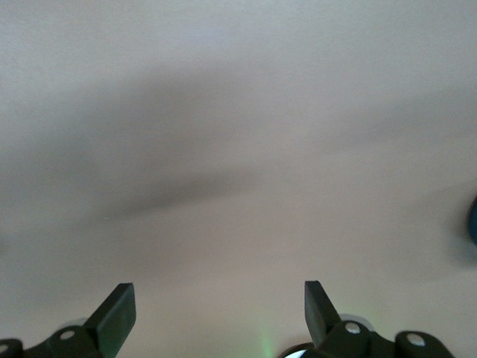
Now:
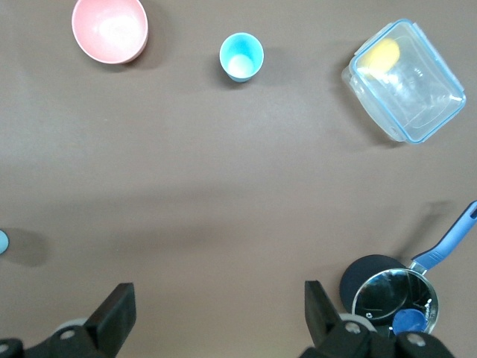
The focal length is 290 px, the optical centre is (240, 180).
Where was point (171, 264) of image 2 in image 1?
[201, 228]
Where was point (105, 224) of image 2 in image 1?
[71, 187]
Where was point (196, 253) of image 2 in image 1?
[238, 206]
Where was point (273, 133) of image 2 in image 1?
out of view
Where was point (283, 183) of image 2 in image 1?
[391, 54]
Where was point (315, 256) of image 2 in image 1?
[437, 176]
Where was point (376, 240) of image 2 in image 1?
out of view
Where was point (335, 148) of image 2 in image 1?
out of view
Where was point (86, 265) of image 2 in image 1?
[67, 251]
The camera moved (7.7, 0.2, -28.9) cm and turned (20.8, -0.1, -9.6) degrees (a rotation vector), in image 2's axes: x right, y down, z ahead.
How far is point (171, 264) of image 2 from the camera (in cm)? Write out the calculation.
Match in image 1: (201, 228)
Lens distortion: small
With the camera's turn undone = (201, 228) rotated by (-20.8, 0.1, 9.6) degrees = (178, 339)
Disparity in y = 339 - 264 = 75 px
Pixels from centre = 339 - 180 = 159 px
Depth = (focal length × move down - pixels from centre × move ahead) / disparity = (290 × 0.2 - 159 × (-28.9)) / 75 = (58 - (-4595.1)) / 75 = 4653.1 / 75 = 62.0 cm
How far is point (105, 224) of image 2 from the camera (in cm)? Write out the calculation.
Match in image 1: (71, 187)
Lens distortion: small
With the camera's turn undone = (71, 187) rotated by (-20.8, 0.1, 9.6) degrees = (54, 266)
Disparity in x = 54 - 105 = -51 px
Pixels from centre = 54 - 240 = -186 px
Depth = (focal length × move right - pixels from centre × move ahead) / disparity = (290 × 7.7 - (-186) × (-28.9)) / (-51) = (2233 - 5375.4) / (-51) = -3142.4 / (-51) = 61.6 cm
